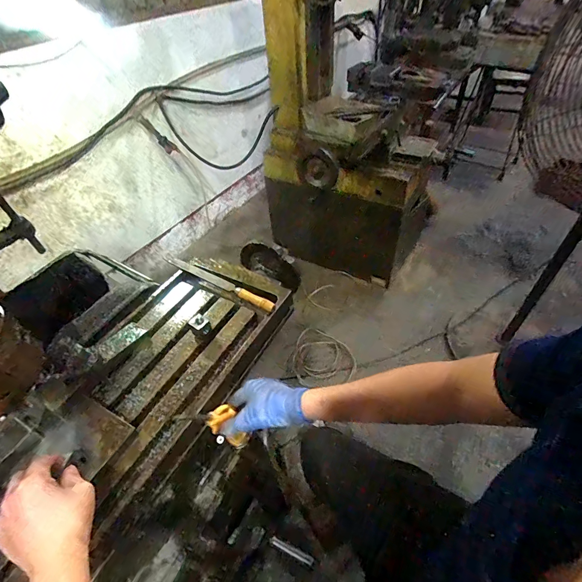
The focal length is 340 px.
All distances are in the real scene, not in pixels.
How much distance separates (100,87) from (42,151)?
0.39m

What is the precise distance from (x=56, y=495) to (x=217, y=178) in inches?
83.66

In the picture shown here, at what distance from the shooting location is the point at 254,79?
2212 mm

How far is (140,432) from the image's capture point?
1.523 ft

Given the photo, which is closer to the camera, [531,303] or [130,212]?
[531,303]

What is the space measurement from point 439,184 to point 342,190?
562 mm

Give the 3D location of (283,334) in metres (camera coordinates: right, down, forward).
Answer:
(-0.032, 0.199, 1.555)

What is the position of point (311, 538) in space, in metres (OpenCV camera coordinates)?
(0.034, 0.411, 0.569)

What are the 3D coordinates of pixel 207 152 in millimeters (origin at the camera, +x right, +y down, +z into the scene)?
(-521, -863, 2124)

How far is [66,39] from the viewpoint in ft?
4.58

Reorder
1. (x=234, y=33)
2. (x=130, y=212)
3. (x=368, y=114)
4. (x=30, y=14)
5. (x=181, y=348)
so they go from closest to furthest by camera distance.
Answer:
1. (x=181, y=348)
2. (x=368, y=114)
3. (x=30, y=14)
4. (x=130, y=212)
5. (x=234, y=33)

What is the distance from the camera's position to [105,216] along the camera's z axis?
1.67 m

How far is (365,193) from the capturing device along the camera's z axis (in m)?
1.54

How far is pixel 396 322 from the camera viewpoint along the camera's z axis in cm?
181.6

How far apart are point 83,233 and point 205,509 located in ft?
4.87

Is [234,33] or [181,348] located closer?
[181,348]

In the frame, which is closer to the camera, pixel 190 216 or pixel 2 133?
pixel 2 133

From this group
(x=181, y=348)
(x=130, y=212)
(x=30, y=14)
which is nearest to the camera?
(x=181, y=348)

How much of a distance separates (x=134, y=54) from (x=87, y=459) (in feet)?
5.77

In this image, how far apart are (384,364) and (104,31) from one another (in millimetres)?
1844

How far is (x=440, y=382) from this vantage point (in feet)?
1.38

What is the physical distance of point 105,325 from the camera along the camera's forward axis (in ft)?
1.95

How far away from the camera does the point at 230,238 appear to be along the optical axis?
240.7cm
